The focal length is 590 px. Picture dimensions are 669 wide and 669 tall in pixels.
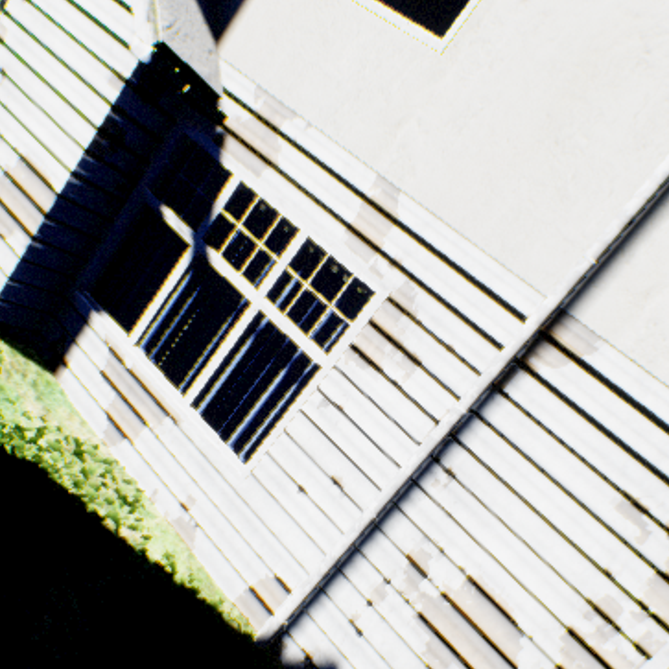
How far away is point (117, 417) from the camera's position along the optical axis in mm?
5743

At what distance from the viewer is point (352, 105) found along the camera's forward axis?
207 inches

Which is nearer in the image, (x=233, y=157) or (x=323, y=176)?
(x=323, y=176)

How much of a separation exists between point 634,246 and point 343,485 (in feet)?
8.82

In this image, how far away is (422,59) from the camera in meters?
5.06

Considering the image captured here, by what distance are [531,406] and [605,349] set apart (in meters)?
0.61

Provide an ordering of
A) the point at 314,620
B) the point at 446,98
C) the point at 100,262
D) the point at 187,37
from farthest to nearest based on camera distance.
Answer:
the point at 100,262 → the point at 187,37 → the point at 446,98 → the point at 314,620

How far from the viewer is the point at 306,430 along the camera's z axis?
4.81 m

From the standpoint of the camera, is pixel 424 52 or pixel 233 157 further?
pixel 233 157

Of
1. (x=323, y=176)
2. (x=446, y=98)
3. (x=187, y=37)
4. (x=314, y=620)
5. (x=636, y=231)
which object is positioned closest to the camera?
(x=636, y=231)

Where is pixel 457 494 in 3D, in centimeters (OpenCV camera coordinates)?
(91, 119, 414)

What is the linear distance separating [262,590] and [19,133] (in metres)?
4.87

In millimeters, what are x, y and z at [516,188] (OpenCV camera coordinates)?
(1335, -1014, 4475)

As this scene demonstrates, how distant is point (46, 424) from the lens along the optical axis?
5.31 metres

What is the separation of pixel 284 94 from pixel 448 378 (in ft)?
9.73

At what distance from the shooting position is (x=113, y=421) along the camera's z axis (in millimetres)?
5754

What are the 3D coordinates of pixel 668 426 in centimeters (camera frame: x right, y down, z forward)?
(215, 61, 366)

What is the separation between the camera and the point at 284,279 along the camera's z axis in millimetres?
5575

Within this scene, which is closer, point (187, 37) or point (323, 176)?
point (323, 176)

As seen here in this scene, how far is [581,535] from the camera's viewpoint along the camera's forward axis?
12.2 ft

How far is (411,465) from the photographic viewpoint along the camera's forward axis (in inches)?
166

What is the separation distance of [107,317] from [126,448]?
4.44ft

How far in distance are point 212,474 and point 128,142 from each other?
125 inches
